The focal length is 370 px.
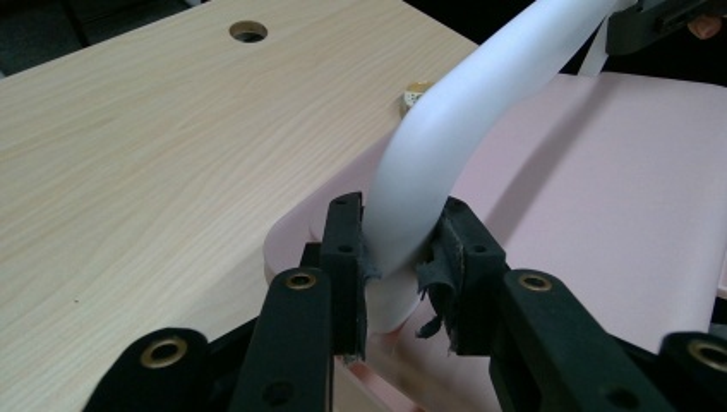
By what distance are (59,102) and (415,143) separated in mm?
445

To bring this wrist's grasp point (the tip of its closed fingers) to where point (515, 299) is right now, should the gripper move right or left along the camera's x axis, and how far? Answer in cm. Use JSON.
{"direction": "right", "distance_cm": 1.8}

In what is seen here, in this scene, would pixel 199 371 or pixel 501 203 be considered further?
pixel 501 203

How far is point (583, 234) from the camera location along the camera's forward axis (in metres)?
0.122

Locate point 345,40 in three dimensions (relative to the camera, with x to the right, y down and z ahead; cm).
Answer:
(-2.5, -23.0, 51.5)

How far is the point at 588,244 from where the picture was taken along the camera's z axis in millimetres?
118

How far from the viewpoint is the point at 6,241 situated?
29.3 centimetres

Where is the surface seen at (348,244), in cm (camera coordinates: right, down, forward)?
(-0.3, 0.8, 8.1)

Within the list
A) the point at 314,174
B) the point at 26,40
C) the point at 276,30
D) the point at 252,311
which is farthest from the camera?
the point at 26,40

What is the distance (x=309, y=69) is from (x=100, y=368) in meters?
0.373

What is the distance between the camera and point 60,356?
25.7 cm

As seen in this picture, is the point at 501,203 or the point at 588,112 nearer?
the point at 501,203

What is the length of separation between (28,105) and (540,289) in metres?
0.487

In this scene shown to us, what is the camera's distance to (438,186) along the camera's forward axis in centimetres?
8.8

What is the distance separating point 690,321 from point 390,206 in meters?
0.084

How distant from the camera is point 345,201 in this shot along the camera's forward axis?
0.106 meters

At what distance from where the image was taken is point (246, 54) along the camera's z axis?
46.4cm

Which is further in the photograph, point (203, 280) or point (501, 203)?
point (203, 280)

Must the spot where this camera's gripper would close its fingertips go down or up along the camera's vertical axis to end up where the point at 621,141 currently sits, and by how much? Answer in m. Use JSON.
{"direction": "up", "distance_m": 0.036}

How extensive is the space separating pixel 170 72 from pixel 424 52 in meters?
0.334

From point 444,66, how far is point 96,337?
495 millimetres

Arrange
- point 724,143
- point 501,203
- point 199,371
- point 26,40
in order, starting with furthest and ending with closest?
1. point 26,40
2. point 724,143
3. point 501,203
4. point 199,371

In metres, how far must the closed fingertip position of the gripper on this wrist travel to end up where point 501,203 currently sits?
0.044

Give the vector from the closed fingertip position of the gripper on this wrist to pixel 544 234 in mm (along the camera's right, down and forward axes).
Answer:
(49, 2, 7)

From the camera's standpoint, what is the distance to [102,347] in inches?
10.39

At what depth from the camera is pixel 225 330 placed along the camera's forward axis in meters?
0.284

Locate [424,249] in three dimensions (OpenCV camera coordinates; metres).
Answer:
(0.015, 0.011, 0.094)
